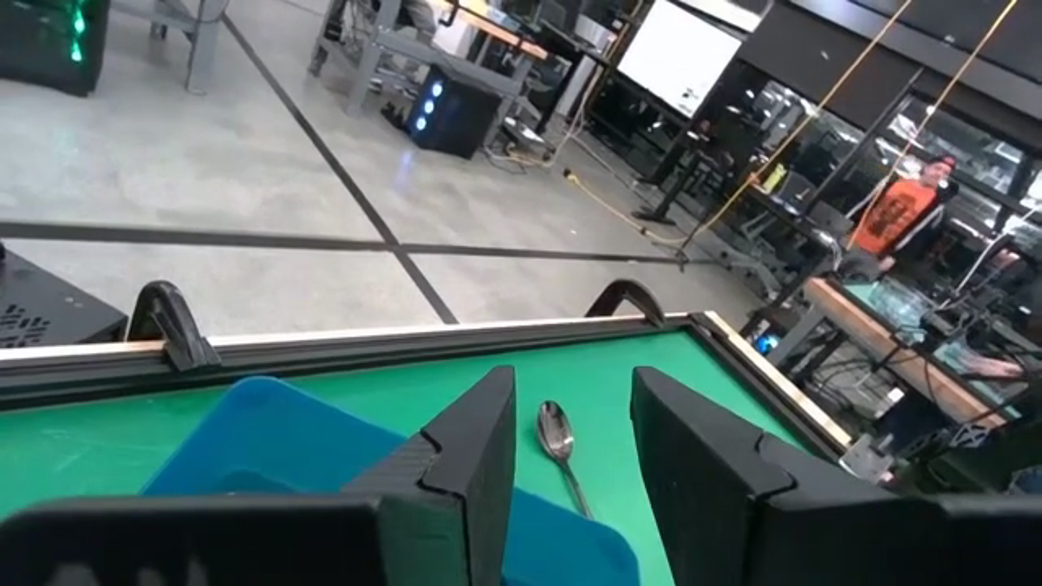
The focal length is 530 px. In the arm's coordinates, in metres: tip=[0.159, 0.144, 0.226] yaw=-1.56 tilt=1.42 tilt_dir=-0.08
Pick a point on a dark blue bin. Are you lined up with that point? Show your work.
Dark blue bin: at (277, 441)
Going straight down, the gripper lands: below the picture
Error right in the picture ≈ -0.060 m
Error up in the picture ≈ 0.132 m
Picture right, in the arm's axes = (cos(yaw), sin(yaw)) = (cos(-1.56), sin(-1.56)) = (0.011, -1.000)
Picture up, in the arm's axes = (-sin(yaw), cos(yaw)) = (1.000, 0.011)
Move = error right × picture right + error up × picture up = -0.060 × (0.011, -1.000) + 0.132 × (1.000, 0.011) = (0.131, 0.061) m
Target = tip + move = (0.159, 0.144) + (0.131, 0.061) = (0.290, 0.205) m
Distance to move = √(0.131² + 0.061²) = 0.145 m
Lined up (within 0.02 m)? 0.145 ≥ 0.02, so no
